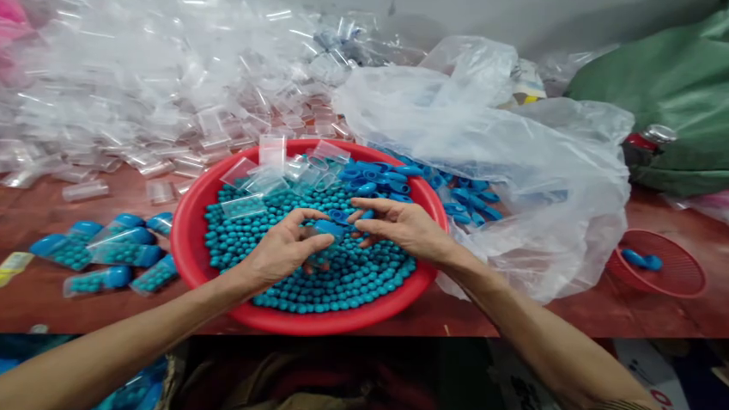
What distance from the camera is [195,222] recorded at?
311mm

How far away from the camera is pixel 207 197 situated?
0.333m

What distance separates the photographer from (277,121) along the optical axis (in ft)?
1.814

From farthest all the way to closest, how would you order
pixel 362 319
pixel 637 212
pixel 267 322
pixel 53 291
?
pixel 637 212 → pixel 53 291 → pixel 362 319 → pixel 267 322

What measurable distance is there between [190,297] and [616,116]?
63.7 centimetres

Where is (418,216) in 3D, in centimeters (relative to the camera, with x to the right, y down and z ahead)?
(5.2, 1.5, 27.2)

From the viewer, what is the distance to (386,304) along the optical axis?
297 mm

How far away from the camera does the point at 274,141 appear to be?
36.7 cm

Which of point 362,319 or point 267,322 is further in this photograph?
point 362,319

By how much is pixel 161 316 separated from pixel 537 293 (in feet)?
1.422

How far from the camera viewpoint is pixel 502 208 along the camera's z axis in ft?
1.753

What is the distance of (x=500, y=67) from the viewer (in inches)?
16.29

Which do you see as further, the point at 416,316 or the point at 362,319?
the point at 416,316

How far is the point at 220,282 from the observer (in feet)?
0.737

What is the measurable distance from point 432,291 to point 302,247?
10.36 inches

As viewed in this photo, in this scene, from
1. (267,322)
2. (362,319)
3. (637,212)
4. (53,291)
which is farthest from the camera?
(637,212)

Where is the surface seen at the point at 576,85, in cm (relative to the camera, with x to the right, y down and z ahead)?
(48.7, -36.8, 65.7)

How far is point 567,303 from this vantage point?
45.9 cm

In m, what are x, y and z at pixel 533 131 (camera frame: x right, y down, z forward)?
(0.196, -0.115, 0.331)

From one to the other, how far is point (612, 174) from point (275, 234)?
1.333 feet

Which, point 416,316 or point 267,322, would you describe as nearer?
point 267,322

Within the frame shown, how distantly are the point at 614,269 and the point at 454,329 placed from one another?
0.328 m

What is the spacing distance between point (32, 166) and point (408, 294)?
637 millimetres
